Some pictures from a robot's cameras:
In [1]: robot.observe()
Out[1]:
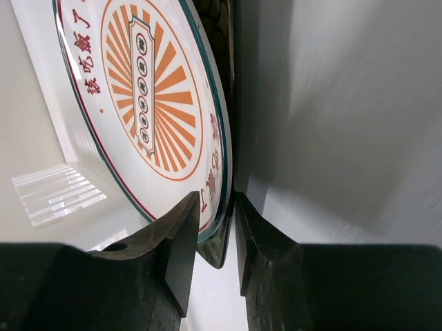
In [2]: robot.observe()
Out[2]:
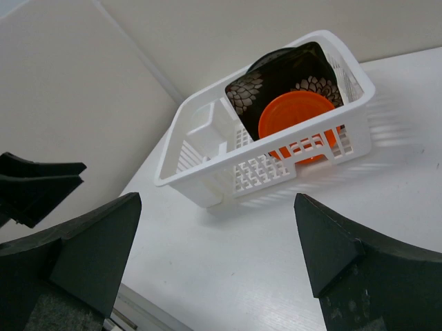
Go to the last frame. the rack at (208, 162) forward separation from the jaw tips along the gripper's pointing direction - 23.7cm
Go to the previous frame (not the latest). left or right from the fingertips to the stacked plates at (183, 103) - left
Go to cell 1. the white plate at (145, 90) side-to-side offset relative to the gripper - 5.1cm left
